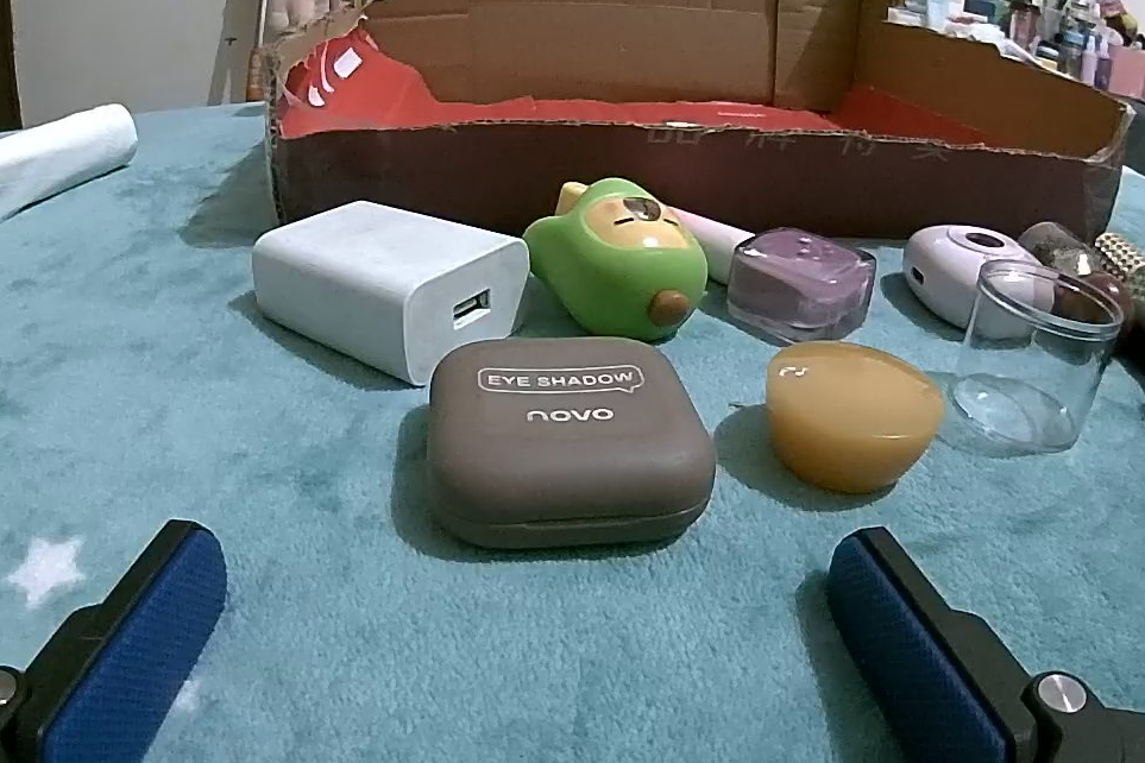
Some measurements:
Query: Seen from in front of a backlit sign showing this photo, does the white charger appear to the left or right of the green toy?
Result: Left.
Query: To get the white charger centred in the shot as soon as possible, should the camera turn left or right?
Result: Left.
